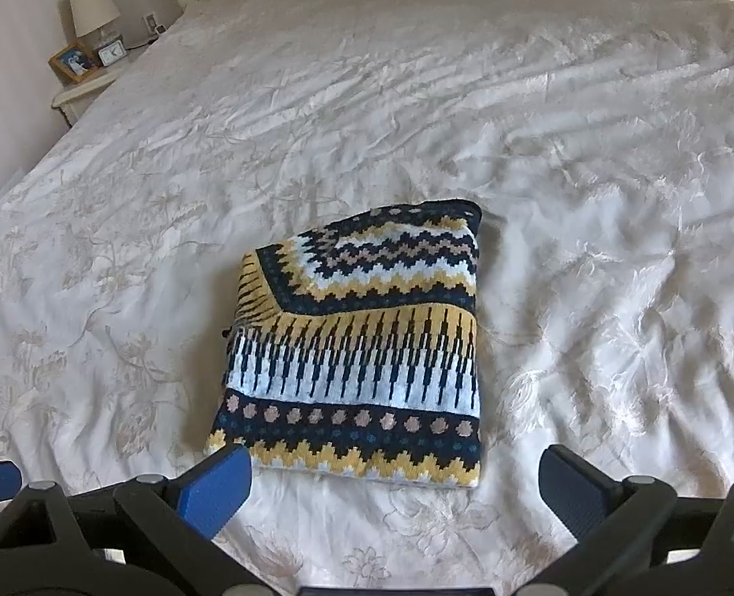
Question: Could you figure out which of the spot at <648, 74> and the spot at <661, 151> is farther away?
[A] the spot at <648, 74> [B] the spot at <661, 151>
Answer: [A] the spot at <648, 74>

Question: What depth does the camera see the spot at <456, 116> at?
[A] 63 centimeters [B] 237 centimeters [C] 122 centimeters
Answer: [A] 63 centimeters

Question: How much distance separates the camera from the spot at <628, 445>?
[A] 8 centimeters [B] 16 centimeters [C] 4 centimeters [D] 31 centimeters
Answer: [D] 31 centimeters

